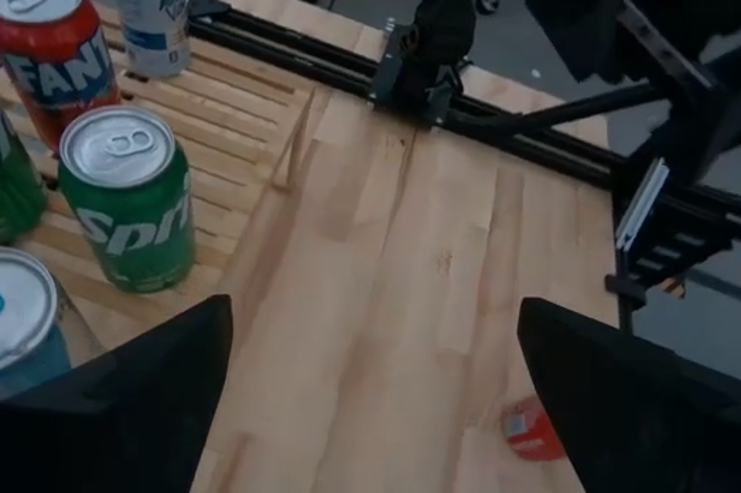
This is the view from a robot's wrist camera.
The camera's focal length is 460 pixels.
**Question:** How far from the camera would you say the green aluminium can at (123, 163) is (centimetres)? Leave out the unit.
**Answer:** 22.8

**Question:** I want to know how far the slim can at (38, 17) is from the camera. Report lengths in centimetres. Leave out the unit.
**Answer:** 26.6

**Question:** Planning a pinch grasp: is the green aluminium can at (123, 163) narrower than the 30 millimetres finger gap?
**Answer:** No.

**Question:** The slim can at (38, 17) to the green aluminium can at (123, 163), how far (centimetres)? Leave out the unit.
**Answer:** 12.2

